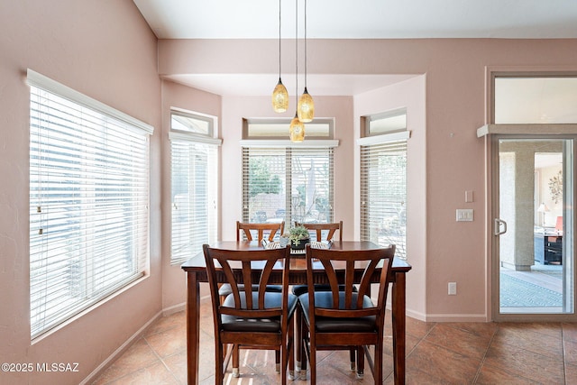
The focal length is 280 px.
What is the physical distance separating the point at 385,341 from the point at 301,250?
121 centimetres

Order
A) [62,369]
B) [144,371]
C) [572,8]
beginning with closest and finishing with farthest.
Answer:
[62,369] < [144,371] < [572,8]

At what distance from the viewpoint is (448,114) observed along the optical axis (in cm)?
294

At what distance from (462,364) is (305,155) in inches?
102

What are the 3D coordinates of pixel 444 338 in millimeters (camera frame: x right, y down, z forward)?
(1446, 1350, 2584)

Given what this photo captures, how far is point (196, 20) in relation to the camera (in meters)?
2.72

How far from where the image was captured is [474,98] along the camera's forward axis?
2.94 meters

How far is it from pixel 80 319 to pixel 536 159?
430 centimetres

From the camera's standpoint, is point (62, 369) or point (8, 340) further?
point (62, 369)

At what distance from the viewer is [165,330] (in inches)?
108

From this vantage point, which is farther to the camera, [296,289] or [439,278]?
[439,278]

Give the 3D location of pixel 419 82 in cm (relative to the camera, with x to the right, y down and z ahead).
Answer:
(141, -118, 301)

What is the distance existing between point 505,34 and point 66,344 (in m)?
4.61

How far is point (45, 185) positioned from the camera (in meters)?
1.62

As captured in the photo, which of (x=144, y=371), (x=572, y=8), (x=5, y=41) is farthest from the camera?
(x=572, y=8)

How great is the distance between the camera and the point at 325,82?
315cm

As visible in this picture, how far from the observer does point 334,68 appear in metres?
3.00

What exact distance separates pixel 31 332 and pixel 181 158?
2053 millimetres

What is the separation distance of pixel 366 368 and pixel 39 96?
280 cm

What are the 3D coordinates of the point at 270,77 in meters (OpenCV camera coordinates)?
(-0.19, -1.26, 3.05)

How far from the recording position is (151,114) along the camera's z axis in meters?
2.87

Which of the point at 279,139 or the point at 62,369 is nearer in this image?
the point at 62,369

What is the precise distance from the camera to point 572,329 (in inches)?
108
